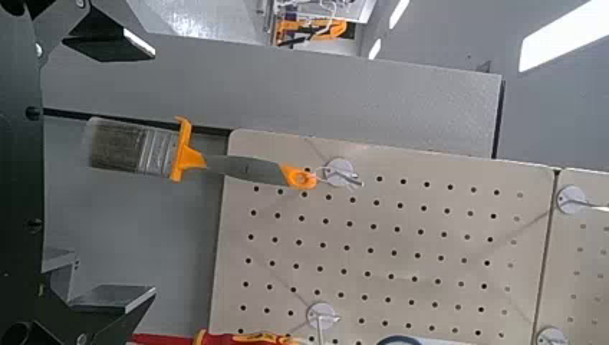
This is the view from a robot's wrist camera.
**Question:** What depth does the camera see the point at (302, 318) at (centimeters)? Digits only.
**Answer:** 37.5

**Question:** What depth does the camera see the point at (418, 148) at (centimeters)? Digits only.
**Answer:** 40.6

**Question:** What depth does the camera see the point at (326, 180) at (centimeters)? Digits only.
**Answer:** 36.8

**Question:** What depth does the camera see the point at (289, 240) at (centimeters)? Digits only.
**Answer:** 37.2

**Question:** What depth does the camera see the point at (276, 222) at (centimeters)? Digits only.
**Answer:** 37.1

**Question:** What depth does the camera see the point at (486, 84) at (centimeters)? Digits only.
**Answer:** 40.8

